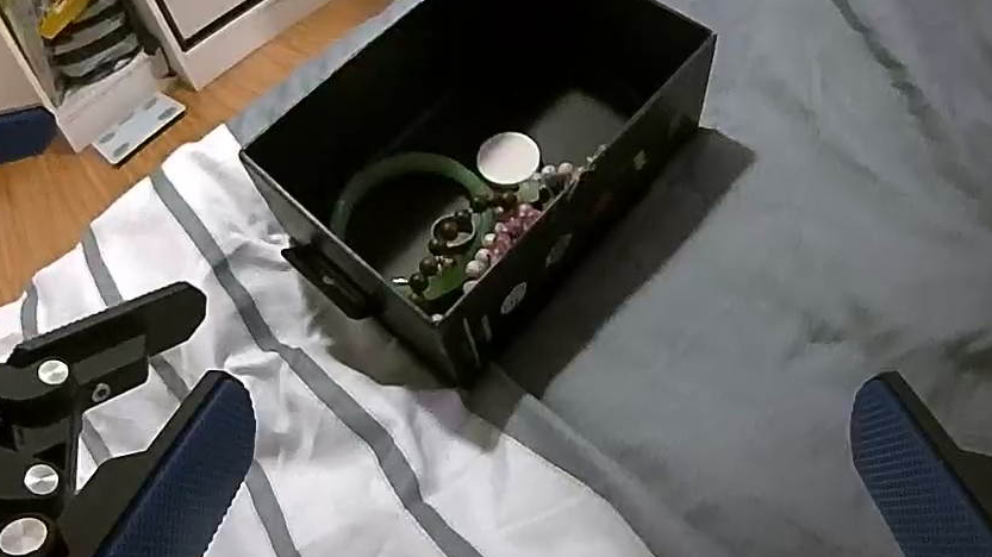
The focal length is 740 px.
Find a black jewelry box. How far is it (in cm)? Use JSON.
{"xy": [532, 42], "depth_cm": 38.3}
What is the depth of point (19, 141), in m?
0.200
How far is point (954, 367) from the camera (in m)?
0.224
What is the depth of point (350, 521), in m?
0.229
